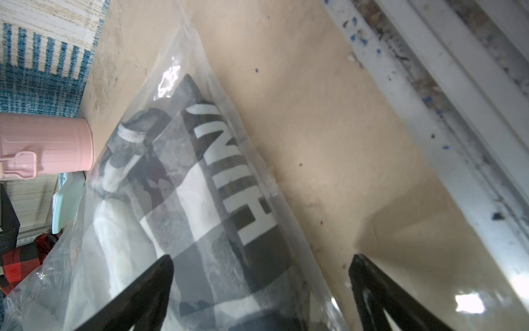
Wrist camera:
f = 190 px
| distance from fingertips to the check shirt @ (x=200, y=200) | 5.1 cm |
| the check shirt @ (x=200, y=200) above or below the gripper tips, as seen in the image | above |
